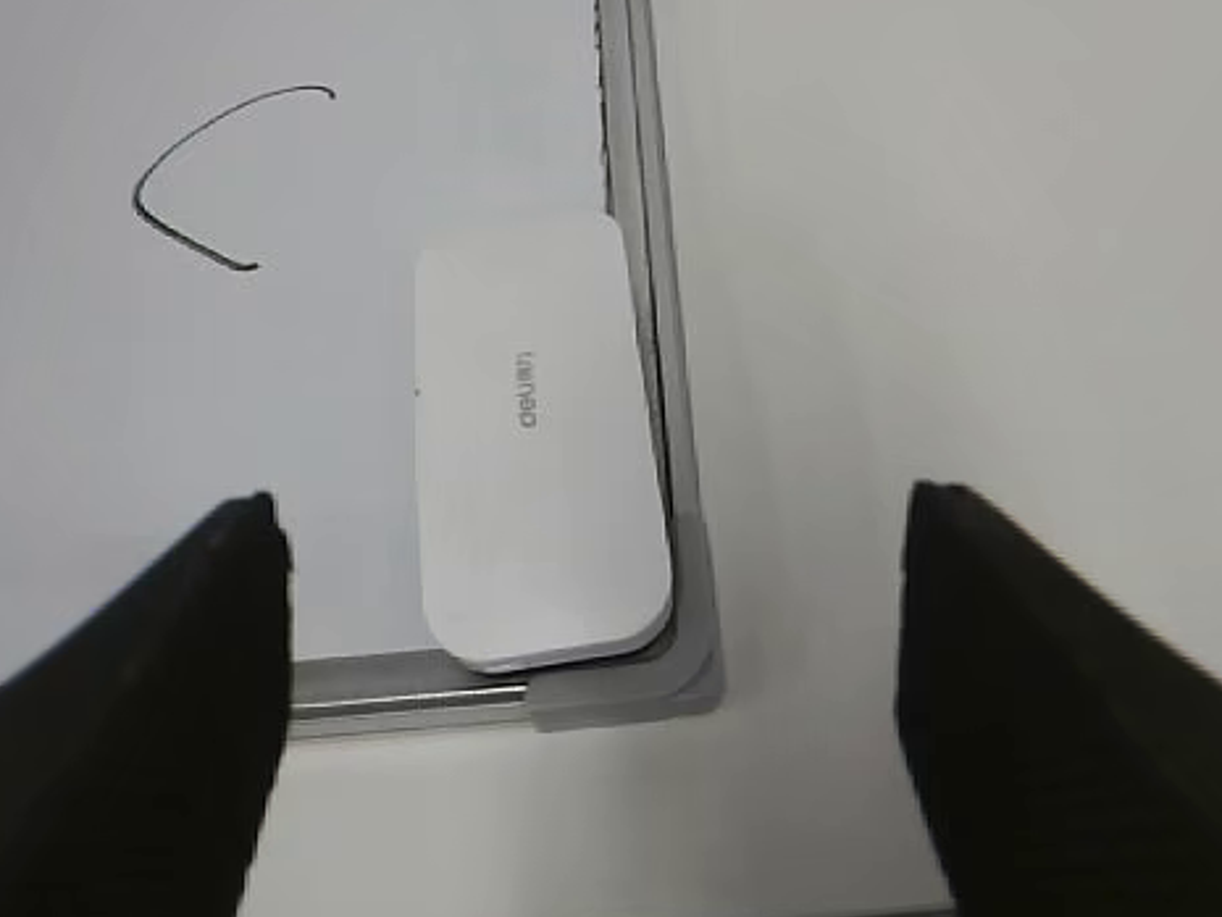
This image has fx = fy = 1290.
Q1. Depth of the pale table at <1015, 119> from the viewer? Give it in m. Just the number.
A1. 0.419

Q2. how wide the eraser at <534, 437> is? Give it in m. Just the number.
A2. 0.063

